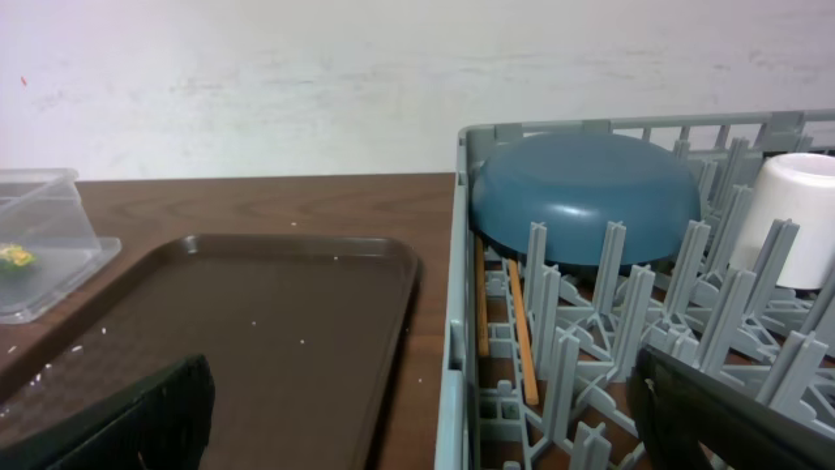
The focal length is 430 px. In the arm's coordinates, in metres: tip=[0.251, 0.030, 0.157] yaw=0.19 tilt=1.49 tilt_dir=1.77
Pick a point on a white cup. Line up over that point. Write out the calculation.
White cup: at (796, 178)
Going straight down, the gripper lands: below the picture
Offset right in the picture ~ 0.263 m
Offset up in the picture ~ 0.212 m
Picture right, in the arm's axes = (cos(yaw), sin(yaw)) = (cos(0.19), sin(0.19)) = (0.982, 0.189)
Picture up, in the arm's axes = (-sin(yaw), cos(yaw)) = (-0.189, 0.982)
Move = offset right * picture right + offset up * picture up = 0.263 * (0.982, 0.189) + 0.212 * (-0.189, 0.982) = (0.218, 0.258) m
New position = tip + move = (0.251, 0.030) + (0.218, 0.258) = (0.469, 0.288) m
Distance to move = sqrt(0.218**2 + 0.258**2) = 0.338 m
Lined up to begin with (within 0.02 m)? 0.338 >= 0.02, so no
